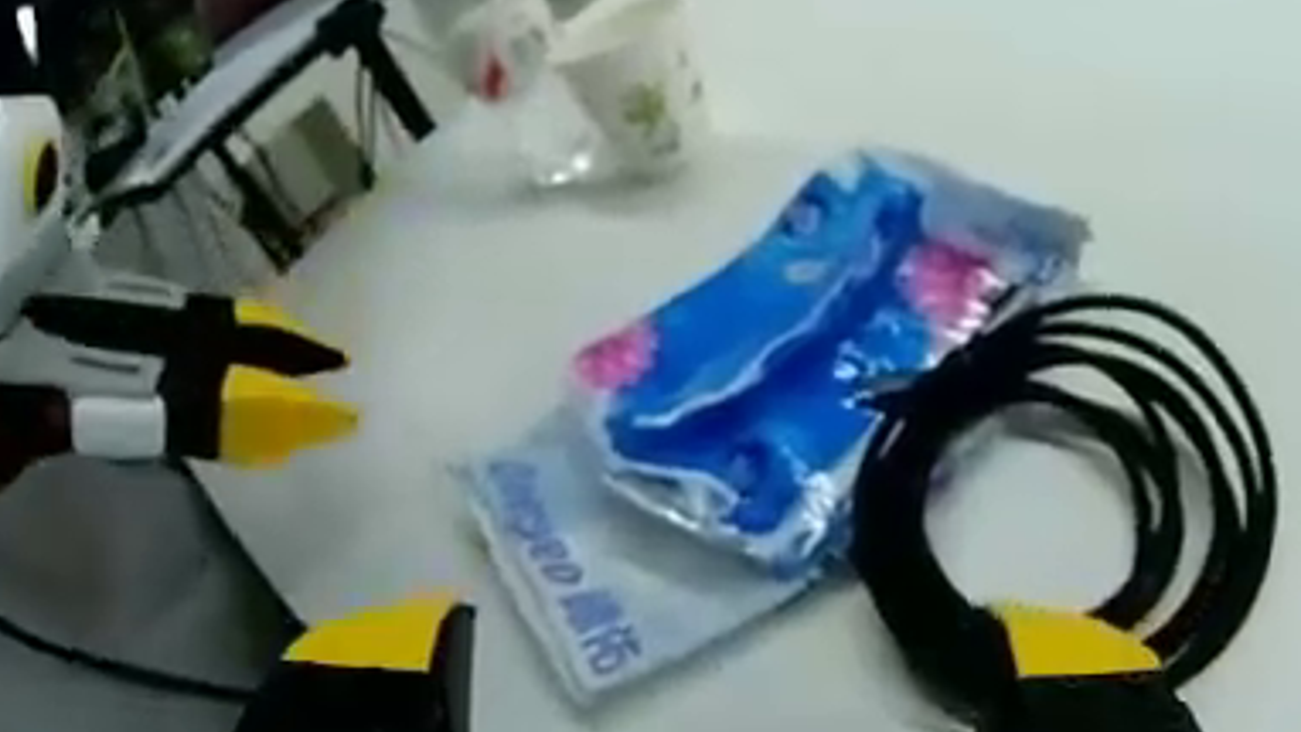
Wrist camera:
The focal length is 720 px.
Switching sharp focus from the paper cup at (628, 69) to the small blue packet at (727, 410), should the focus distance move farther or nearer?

nearer

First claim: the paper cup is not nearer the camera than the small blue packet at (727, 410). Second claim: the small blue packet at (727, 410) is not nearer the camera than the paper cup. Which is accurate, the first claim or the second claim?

the first claim

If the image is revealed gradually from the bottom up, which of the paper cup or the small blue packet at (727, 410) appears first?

the small blue packet

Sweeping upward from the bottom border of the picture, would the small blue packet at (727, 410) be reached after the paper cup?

no

